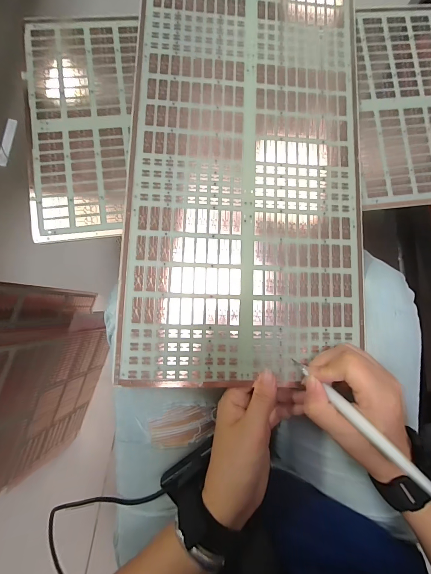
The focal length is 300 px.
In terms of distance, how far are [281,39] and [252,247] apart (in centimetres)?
24.3

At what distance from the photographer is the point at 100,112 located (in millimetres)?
320

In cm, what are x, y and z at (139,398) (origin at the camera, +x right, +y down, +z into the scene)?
(-7.2, 10.8, 30.6)

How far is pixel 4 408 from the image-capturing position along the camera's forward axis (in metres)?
0.438

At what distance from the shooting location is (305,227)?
0.305 metres

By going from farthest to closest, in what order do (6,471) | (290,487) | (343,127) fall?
(6,471), (290,487), (343,127)

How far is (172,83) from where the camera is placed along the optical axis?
316mm

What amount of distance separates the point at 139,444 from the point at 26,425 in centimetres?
29.8

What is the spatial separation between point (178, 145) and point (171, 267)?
12.8 centimetres

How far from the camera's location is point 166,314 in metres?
0.295

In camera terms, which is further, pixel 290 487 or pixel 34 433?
pixel 34 433

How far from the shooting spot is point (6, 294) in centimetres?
47.1

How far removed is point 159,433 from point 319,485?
206 millimetres

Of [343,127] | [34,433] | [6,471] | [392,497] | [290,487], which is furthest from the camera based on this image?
[34,433]

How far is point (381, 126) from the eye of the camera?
32.4cm

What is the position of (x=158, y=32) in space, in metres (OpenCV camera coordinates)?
(-0.059, -0.276, 0.321)

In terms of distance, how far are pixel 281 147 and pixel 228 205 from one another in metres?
0.088

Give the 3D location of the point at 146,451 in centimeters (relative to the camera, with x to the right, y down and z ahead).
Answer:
(-6.7, 16.4, 31.7)

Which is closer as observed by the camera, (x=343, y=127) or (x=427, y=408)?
(x=343, y=127)

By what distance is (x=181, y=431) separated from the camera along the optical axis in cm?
30.7

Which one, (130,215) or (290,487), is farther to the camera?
(290,487)

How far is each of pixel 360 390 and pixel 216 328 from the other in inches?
5.32

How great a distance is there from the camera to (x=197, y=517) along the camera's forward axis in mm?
254
